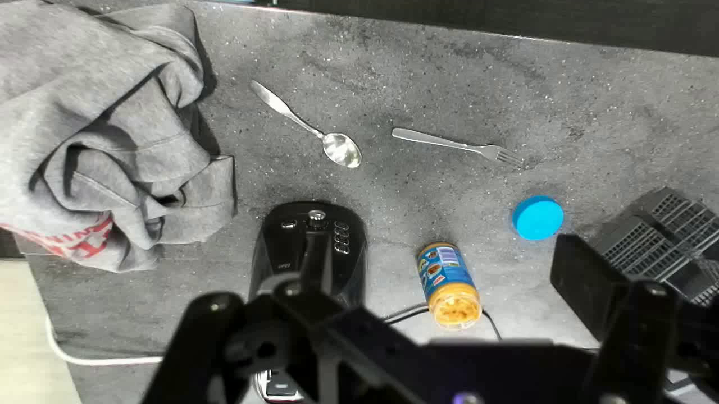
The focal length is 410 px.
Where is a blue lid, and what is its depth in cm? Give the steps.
Position in the image: (537, 216)
Edges: (515, 229), (560, 206)
Span in pixels = sqrt((560 - 515)^2 + (229 - 206)^2) = 51 px
Actual span ≈ 7.1 cm
Distance from the camera = focal length * actual span / span in pixels = 410 * 7.1 / 51 = 57.1 cm
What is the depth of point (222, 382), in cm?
8.7
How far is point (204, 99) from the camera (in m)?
0.52
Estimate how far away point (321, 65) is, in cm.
50.5
